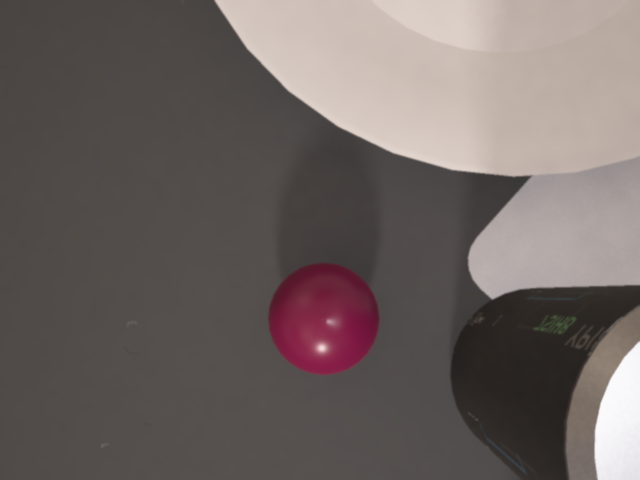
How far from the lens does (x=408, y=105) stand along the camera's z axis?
0.235m

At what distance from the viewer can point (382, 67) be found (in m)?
0.241

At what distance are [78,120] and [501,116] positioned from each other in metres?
0.167

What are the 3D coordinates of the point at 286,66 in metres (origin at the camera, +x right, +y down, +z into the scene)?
(-0.012, -0.064, 0.230)

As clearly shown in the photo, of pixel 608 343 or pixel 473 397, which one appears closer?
pixel 608 343

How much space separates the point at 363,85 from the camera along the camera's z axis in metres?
0.235

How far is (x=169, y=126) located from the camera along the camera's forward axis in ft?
0.826

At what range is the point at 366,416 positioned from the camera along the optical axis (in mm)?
241

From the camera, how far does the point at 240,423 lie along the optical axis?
241 mm

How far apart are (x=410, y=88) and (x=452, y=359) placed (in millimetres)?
104

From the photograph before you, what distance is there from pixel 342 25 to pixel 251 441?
165 mm

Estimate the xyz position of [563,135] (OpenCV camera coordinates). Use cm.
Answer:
(9.0, -3.9, 23.1)

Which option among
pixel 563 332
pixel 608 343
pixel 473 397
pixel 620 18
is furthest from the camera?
pixel 620 18

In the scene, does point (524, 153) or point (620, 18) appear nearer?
point (524, 153)

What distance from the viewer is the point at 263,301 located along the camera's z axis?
245mm

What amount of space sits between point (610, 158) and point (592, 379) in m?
0.126

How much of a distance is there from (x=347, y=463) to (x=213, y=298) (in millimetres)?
82

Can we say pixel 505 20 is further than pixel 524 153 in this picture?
Yes

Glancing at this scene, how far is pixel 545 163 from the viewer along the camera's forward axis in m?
0.225

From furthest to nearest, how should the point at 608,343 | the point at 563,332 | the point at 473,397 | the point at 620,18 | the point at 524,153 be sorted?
the point at 620,18
the point at 524,153
the point at 473,397
the point at 563,332
the point at 608,343

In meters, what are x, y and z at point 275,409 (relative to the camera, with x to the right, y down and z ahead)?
(-0.017, 0.066, 0.242)

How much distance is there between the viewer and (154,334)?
0.245 metres

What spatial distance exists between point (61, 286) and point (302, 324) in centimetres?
10.5
